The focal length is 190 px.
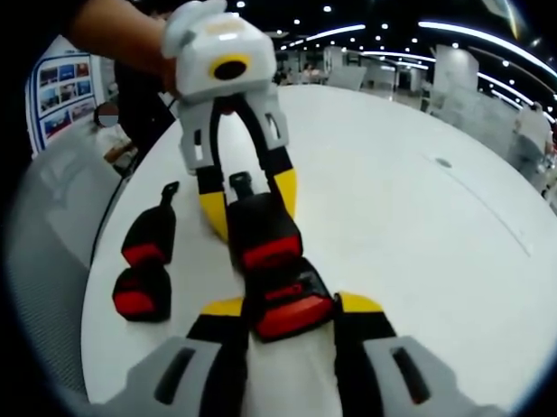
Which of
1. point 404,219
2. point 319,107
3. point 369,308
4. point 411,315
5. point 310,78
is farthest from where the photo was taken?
point 310,78

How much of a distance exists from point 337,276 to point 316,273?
34 millimetres

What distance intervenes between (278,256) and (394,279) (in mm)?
98

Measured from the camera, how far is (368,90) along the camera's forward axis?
4.199 metres

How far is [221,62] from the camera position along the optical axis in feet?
0.281

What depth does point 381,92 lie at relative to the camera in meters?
4.054

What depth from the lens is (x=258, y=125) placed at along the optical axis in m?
0.156

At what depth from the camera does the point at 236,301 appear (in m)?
0.096

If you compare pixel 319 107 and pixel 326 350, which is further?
pixel 319 107

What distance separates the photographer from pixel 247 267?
12.8 cm

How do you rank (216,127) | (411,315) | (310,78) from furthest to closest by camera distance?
1. (310,78)
2. (216,127)
3. (411,315)

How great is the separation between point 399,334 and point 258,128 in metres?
0.202

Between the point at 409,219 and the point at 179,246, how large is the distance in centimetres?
24.7

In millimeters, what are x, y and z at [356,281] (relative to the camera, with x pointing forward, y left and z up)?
(133, -61, -57)

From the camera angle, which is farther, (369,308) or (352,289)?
(352,289)

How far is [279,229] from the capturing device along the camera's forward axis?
13.6cm

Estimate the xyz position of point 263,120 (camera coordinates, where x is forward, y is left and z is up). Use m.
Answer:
(0.156, 0.014, 0.078)

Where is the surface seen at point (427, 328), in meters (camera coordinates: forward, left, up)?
(0.090, -0.114, -0.091)

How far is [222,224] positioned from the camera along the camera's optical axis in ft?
0.533

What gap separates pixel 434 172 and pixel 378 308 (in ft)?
0.994

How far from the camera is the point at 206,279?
0.469ft

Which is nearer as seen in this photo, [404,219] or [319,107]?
[404,219]

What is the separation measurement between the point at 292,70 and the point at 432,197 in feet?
19.041
